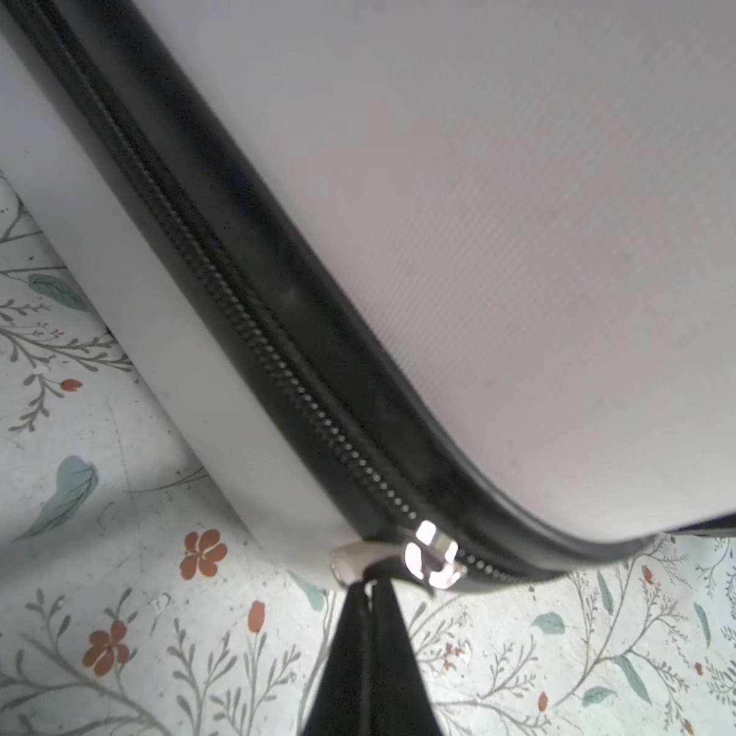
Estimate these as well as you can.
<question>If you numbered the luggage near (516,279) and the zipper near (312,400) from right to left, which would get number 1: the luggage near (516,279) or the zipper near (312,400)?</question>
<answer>the luggage</answer>
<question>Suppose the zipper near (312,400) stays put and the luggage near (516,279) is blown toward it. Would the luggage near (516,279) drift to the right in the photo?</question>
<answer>no</answer>
